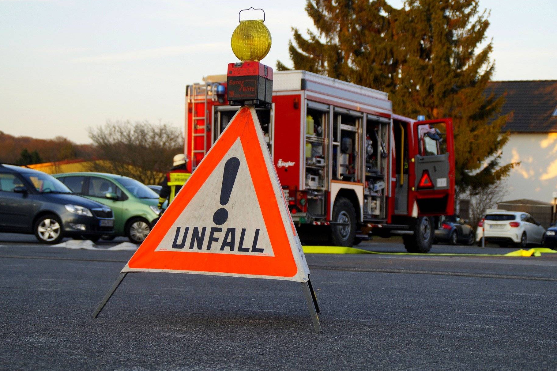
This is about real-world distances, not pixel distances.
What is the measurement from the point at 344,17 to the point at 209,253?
3483 centimetres

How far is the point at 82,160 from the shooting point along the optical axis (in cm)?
5119

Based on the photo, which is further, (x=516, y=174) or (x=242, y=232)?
(x=516, y=174)

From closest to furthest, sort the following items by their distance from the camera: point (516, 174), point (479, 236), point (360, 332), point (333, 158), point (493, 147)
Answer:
point (360, 332)
point (333, 158)
point (479, 236)
point (493, 147)
point (516, 174)

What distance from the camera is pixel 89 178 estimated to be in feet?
60.6

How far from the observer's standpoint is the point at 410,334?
477 centimetres

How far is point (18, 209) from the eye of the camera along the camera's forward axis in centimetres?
1587

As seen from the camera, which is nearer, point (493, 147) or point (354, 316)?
point (354, 316)

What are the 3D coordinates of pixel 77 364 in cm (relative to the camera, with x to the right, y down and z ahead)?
(-99, 88, 369)

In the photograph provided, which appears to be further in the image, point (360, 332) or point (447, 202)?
point (447, 202)

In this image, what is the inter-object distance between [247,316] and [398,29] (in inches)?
1283

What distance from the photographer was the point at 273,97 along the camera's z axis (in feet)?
48.2

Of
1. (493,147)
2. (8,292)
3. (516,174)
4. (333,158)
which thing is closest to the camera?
(8,292)

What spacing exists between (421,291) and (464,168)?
29.6 m

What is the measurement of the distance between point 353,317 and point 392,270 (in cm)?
465

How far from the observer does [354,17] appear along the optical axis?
38.1 metres

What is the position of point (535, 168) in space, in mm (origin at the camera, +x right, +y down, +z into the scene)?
(16178, -1040, 47099)

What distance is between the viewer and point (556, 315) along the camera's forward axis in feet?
19.2

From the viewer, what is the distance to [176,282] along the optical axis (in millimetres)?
8068

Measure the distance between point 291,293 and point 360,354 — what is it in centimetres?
305

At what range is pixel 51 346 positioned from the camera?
164 inches

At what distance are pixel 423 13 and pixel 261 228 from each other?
3256 centimetres

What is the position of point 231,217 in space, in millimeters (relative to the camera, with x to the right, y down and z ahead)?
(-322, 216, 5078)
